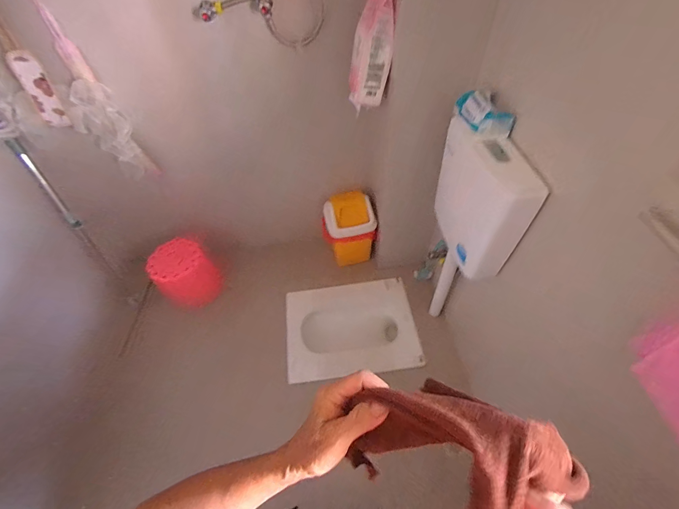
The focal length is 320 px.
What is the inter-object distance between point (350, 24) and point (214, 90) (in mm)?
564

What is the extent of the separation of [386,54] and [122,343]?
1.579m

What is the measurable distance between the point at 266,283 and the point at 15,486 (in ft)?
3.592

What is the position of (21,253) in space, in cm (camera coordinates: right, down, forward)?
(-122.0, -0.2, 121.8)

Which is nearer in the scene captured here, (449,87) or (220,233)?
(449,87)

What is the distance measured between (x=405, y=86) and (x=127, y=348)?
1.673 m

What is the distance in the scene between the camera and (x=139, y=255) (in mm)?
1587

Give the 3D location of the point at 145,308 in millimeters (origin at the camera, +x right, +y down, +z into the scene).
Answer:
(-938, 262, 1536)

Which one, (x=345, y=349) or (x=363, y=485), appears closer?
(x=363, y=485)

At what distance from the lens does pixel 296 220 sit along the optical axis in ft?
5.360

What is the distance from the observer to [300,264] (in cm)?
164.5

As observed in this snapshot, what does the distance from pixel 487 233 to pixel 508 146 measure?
0.224 meters

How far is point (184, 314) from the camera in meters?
1.580

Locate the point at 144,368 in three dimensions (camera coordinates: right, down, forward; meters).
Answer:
(-0.881, 0.515, 1.436)

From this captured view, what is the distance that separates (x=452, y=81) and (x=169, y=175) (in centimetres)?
125.2

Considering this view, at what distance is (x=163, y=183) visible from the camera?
4.689 feet

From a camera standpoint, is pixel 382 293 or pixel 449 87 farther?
pixel 382 293

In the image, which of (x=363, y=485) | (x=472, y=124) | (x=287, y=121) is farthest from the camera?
(x=287, y=121)

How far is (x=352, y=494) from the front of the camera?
1110mm

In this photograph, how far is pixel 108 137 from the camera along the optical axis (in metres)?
1.225

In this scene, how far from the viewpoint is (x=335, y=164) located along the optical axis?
59.94 inches

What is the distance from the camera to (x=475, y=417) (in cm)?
23.4

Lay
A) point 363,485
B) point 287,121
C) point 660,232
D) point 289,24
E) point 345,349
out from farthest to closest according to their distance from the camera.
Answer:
point 345,349, point 287,121, point 363,485, point 289,24, point 660,232
